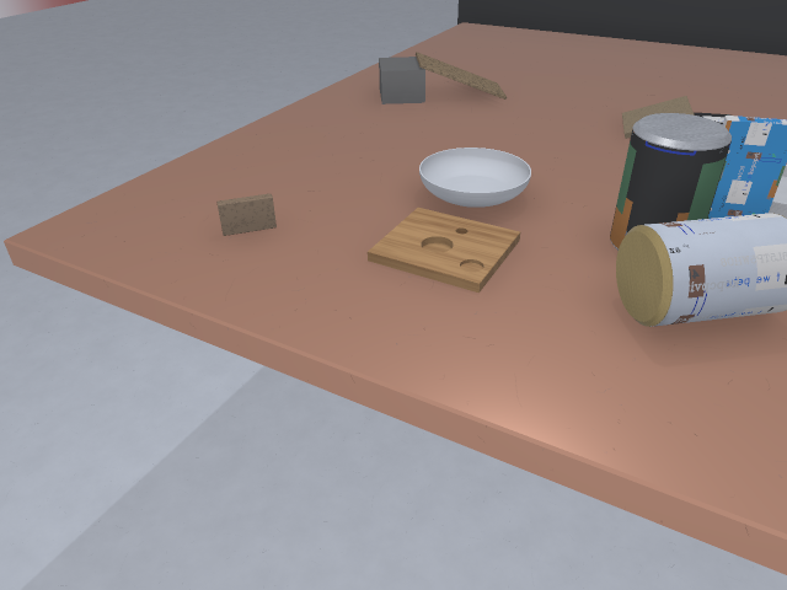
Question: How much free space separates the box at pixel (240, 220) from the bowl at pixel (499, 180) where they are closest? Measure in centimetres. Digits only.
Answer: 14.8

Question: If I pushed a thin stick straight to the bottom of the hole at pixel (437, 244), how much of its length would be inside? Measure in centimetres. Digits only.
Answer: 0.7

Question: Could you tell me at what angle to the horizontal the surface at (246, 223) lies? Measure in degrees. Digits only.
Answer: 90

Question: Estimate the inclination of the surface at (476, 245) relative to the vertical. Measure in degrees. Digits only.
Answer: 90

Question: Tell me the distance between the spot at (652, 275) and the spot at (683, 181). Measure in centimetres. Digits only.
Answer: 10.2

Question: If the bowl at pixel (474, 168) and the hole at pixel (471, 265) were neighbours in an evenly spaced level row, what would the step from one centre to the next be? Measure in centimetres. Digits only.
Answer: 15.1

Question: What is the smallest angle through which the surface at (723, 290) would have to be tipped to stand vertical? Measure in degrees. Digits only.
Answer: 10

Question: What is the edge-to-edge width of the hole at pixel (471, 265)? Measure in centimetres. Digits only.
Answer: 2.0

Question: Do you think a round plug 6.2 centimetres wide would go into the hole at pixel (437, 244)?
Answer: No.

